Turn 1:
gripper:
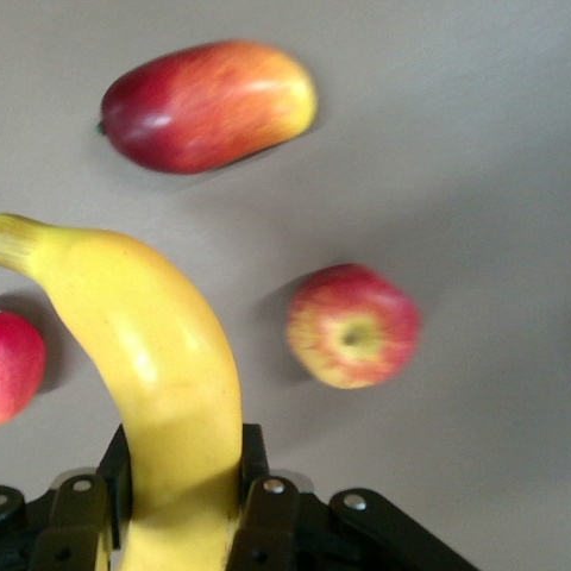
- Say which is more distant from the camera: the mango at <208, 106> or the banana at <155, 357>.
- the mango
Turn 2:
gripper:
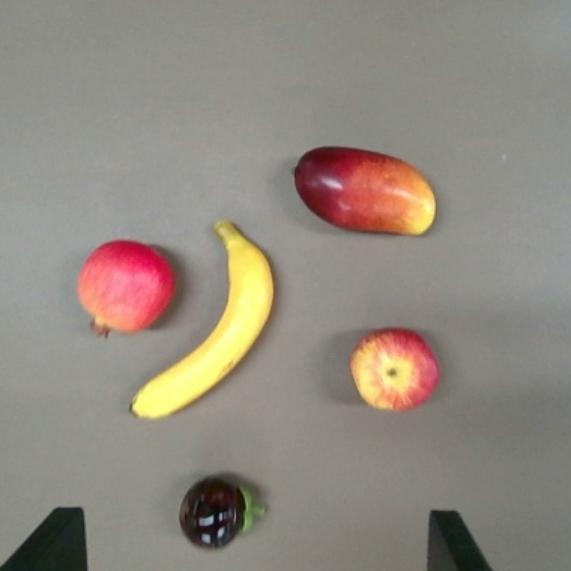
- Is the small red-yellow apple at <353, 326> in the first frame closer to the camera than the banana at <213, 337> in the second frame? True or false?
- true
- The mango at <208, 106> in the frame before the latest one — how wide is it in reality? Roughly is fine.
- ~65 millimetres
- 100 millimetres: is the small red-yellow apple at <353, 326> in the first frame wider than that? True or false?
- false
